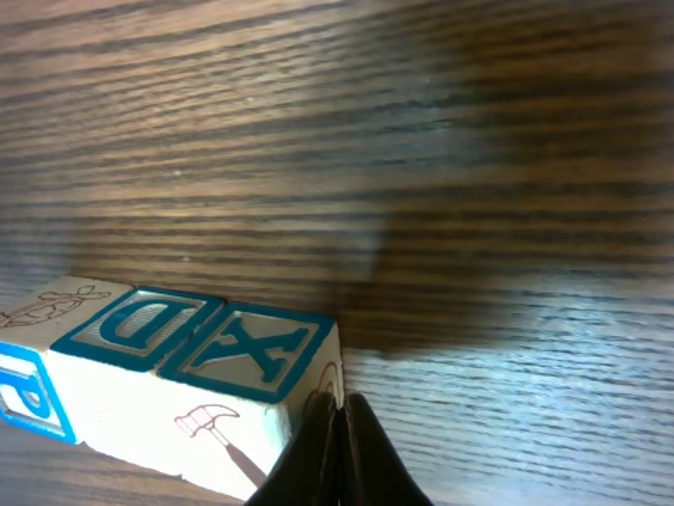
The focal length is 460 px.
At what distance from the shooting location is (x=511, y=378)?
3.79 inches

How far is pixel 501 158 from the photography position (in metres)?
0.078

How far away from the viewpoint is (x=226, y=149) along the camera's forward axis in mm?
97

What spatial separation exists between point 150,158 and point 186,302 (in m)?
0.037

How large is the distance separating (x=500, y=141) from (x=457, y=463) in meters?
0.079

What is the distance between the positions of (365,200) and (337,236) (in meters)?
0.011

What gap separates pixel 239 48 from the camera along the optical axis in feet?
0.282

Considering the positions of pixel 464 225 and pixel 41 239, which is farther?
pixel 41 239

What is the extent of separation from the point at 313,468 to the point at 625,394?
2.56 inches

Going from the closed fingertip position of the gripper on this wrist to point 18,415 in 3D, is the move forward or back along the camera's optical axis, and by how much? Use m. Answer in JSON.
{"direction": "forward", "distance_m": 0.023}

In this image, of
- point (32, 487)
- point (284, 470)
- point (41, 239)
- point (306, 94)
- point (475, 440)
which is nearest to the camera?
point (284, 470)

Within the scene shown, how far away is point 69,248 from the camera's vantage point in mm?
129

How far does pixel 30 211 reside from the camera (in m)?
0.129

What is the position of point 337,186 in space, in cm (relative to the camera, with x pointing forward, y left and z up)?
(9.1, 0.0, 1.3)

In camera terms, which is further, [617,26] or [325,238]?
[325,238]

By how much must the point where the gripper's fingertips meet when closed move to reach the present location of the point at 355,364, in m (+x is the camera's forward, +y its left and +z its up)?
(0.015, -0.005, 0.008)

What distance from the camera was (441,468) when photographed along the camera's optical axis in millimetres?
115

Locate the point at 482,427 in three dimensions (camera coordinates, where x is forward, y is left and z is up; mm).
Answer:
(105, -33, -40)

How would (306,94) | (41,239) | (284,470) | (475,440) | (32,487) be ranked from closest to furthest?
(284,470), (306,94), (475,440), (41,239), (32,487)

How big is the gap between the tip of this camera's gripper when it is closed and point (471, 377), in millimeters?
31

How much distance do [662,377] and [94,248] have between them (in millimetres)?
136

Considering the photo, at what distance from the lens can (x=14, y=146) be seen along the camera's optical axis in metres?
0.119

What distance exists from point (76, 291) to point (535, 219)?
0.383 feet

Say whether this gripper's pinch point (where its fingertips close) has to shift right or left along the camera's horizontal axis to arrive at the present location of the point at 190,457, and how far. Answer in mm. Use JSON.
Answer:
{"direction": "left", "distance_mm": 31}

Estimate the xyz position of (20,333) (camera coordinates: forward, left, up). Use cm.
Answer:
(10.8, 7.6, -1.9)

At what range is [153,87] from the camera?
0.317ft

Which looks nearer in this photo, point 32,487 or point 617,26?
point 617,26
